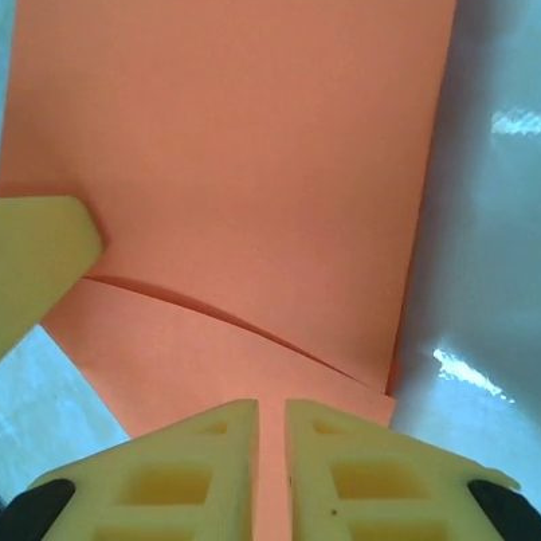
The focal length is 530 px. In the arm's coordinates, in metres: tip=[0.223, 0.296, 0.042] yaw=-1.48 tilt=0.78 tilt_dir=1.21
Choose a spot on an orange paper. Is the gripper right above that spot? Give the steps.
Orange paper: pixel (226, 65)
Going straight down, the gripper lands at: (372, 366)
Error right in the picture ≈ -0.038 m
Error up in the picture ≈ 0.069 m
Picture right, in the arm's axes = (cos(yaw), sin(yaw)) = (cos(-1.48), sin(-1.48)) = (0.091, -0.996)
Picture up, in the arm's axes = (-sin(yaw), cos(yaw)) = (0.996, 0.091)
Move = error right × picture right + error up × picture up = -0.038 × (0.091, -0.996) + 0.069 × (0.996, 0.091) = (0.065, 0.044) m
New position = tip + move = (0.223, 0.296) + (0.065, 0.044) = (0.288, 0.340) m
Distance to move = √(0.065² + 0.044²) = 0.078 m
Lined up (within 0.02 m)? 0.078 ≥ 0.02, so no
